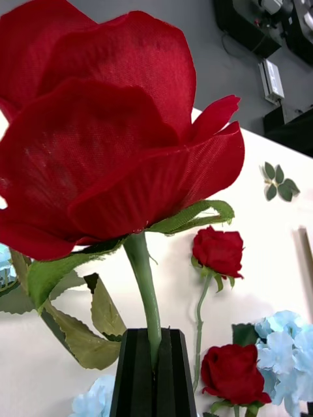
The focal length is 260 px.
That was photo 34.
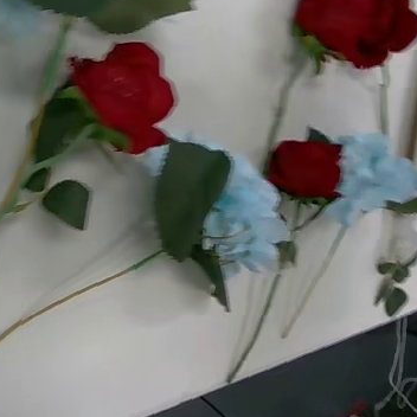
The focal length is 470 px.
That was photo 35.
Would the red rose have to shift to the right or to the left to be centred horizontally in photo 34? Left.
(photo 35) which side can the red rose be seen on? Left.
